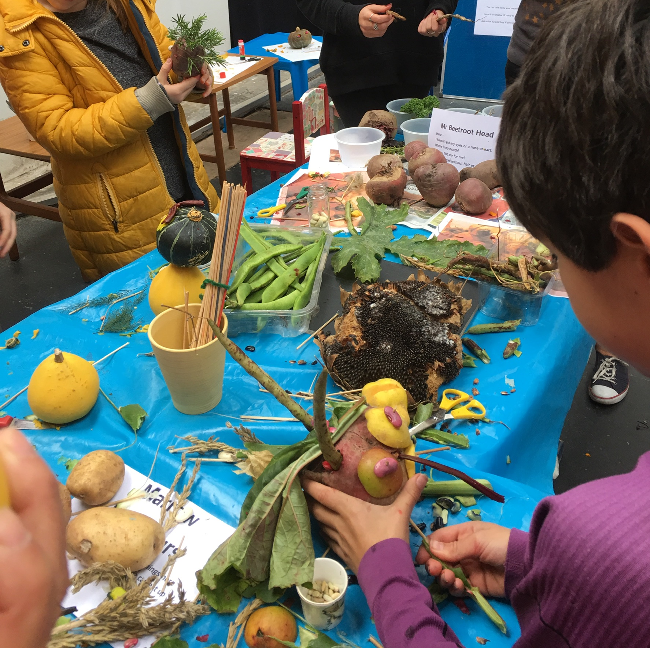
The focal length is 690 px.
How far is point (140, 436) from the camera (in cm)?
79.9
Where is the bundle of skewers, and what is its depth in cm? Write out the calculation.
Pixel: (217, 269)
Edge pixels: (196, 347), (239, 185)
Apparent size = sqrt((239 - 196)**2 + (347 - 185)**2) = 168 px
Real size ~ 19.6 cm
Depth = focal length * real size / apparent size = 690 * 19.6 / 168 = 80.5 cm
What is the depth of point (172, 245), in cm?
85.5
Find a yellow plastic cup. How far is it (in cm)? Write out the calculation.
Pixel: (188, 364)
Edge pixels: (167, 310), (207, 410)
Apparent size = sqrt((207 - 167)**2 + (410 - 310)**2) = 108 px
Real size ~ 12.4 cm
Depth = focal length * real size / apparent size = 690 * 12.4 / 108 = 79.2 cm
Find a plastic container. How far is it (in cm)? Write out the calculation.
Pixel: (278, 317)
Edge pixels: (264, 332), (298, 228)
Apparent size = sqrt((298 - 264)**2 + (332 - 228)**2) = 109 px
Real size ~ 14.9 cm
Depth = focal length * real size / apparent size = 690 * 14.9 / 109 = 94.3 cm
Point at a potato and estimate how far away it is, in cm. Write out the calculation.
Pixel: (115, 538)
Edge pixels: (66, 534), (163, 541)
Apparent size = sqrt((163 - 66)**2 + (541 - 534)**2) = 97 px
Real size ~ 9.1 cm
Depth = focal length * real size / apparent size = 690 * 9.1 / 97 = 64.7 cm
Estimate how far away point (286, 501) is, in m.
0.64
